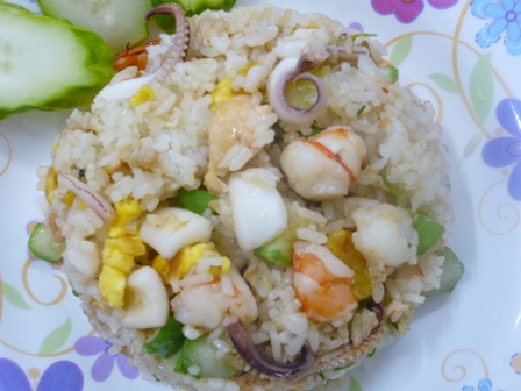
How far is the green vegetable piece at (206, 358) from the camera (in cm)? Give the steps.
Edges: (173, 369), (235, 369)
Physical size ~ 2.5 cm
Size in the image = 235 - 173 = 62 px
Focal length ~ 630 px
Distance = focal length * physical size / size in the image = 630 * 2.5 / 62 = 25.4 cm
